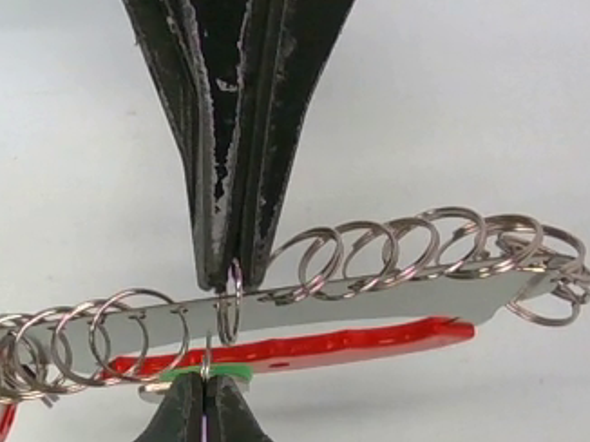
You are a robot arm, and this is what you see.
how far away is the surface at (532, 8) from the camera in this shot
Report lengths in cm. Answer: ~50.2cm
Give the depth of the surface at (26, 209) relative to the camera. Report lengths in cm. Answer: ~36.9cm
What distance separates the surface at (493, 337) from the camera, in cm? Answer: ~40.1cm
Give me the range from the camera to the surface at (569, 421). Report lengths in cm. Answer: ~39.1cm
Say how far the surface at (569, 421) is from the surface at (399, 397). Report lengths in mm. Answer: ~96mm
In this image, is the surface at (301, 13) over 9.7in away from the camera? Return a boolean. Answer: false
